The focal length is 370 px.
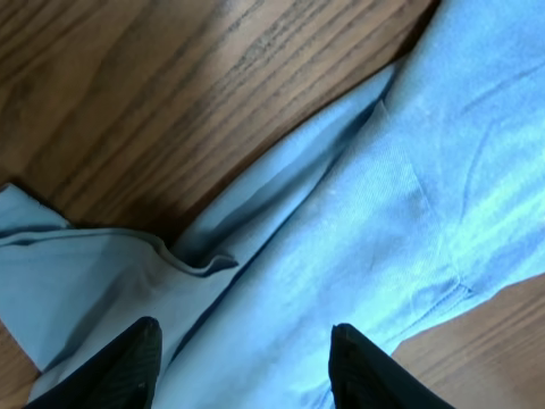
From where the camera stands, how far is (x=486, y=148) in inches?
6.52

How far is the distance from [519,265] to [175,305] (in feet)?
0.60

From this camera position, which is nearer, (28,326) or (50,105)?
(50,105)

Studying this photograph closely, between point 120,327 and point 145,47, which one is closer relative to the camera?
point 145,47

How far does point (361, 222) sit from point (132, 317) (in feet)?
0.40

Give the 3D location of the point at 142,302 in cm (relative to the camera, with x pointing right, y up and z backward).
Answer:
(-6.4, -4.9, -17.8)

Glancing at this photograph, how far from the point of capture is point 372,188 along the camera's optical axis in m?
0.17

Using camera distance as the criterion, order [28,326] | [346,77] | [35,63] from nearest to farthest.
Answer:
[35,63], [346,77], [28,326]

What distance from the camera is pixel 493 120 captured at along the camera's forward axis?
0.16m

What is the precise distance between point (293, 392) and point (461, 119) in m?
0.17

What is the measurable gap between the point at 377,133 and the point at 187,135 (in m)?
0.08

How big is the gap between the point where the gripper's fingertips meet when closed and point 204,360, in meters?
0.12

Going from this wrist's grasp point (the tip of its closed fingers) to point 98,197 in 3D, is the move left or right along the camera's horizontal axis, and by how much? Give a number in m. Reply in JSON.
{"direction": "left", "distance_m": 0.073}

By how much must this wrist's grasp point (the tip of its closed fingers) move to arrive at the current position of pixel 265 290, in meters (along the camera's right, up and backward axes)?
(0.004, -0.008, -0.088)

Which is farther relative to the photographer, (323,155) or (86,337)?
(86,337)

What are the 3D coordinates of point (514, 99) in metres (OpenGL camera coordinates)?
(0.101, 0.044, -0.159)

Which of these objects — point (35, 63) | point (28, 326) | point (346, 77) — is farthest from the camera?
point (28, 326)

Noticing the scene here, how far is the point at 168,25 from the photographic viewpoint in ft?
0.46

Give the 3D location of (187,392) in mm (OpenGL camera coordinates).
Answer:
(-49, -108, -207)

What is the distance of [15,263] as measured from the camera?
16.5 centimetres

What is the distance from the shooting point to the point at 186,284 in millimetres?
174

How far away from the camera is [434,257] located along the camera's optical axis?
0.612ft

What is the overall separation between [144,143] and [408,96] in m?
0.11

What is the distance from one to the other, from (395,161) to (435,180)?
0.071 feet

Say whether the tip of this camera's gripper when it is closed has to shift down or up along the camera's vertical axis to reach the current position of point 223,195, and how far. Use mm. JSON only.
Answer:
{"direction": "up", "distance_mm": 38}

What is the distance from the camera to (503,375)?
0.31 m

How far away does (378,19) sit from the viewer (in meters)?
0.16
